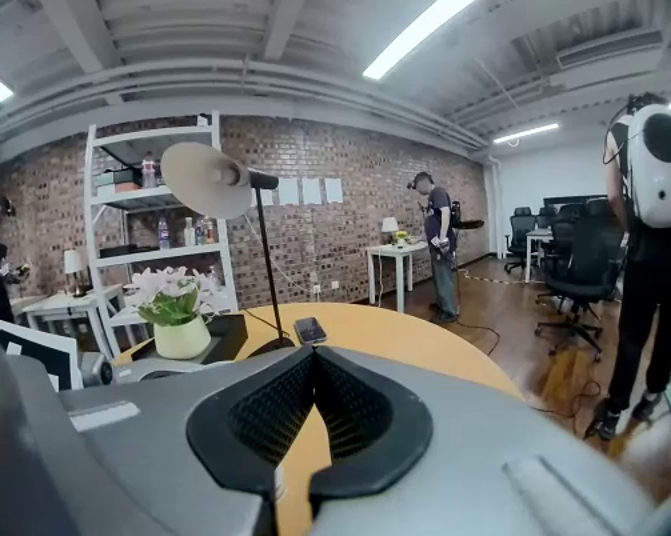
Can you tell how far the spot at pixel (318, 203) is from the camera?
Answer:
2.10 metres
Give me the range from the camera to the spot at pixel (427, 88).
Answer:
1.98 metres
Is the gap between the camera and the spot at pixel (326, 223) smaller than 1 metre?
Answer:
nope
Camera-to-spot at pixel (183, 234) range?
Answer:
1.50 metres
